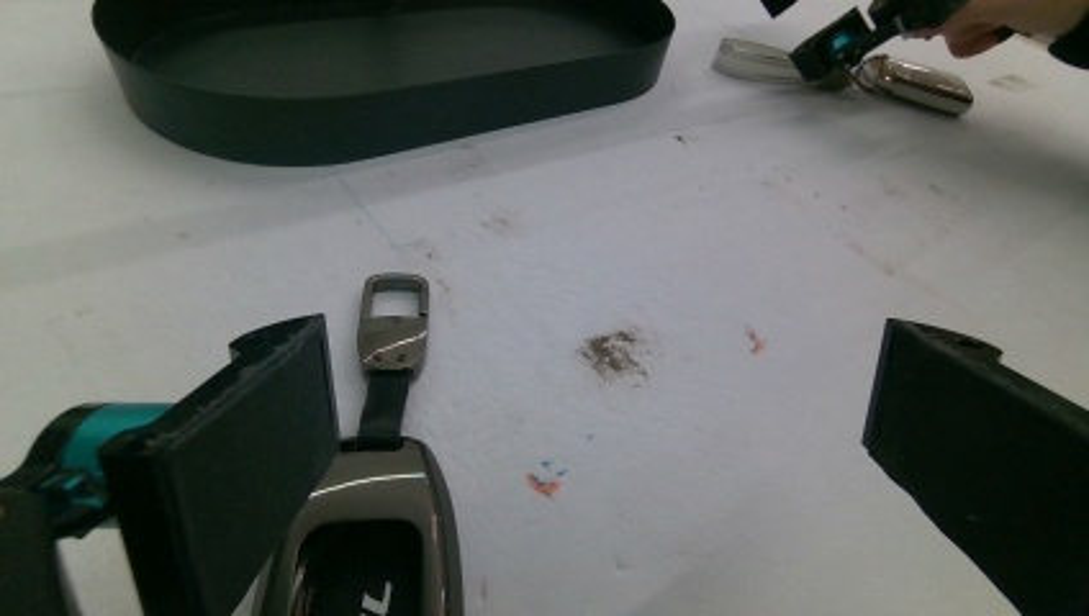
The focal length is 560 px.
Operator: How far away does the silver key fob at pixel (902, 80) sit from the point where this was shot?
a. 61.6cm b. 37.8cm
Robot: b. 37.8cm
Operator: distance from camera to the metal clasp?
a. 17.0cm b. 4.7cm c. 7.2cm d. 11.1cm
Robot: a. 17.0cm
Operator: Any idea how wide the metal clasp is?
Robot: 2.0cm
